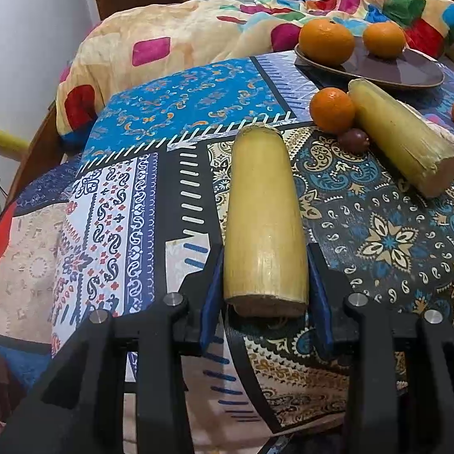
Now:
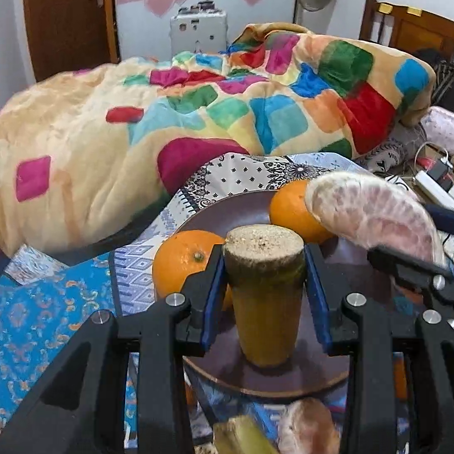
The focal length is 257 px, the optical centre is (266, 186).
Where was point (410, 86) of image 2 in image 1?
out of view
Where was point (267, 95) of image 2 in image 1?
[345, 19]
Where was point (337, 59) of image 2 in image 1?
[397, 2]
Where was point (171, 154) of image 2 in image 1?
[281, 31]
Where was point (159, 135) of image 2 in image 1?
[270, 21]
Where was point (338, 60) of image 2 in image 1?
[398, 2]
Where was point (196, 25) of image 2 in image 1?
out of view
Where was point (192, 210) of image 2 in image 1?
hidden
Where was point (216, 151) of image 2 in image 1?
hidden
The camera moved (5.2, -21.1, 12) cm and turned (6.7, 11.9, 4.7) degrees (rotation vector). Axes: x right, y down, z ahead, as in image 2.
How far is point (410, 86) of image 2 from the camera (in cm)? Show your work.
In image 1: out of view, so can't triangulate
Depth ≈ 50.4 cm
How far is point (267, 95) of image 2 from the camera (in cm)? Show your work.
In image 1: (345, 19)
Lens distortion: too large to triangulate
Depth ≈ 56.8 cm
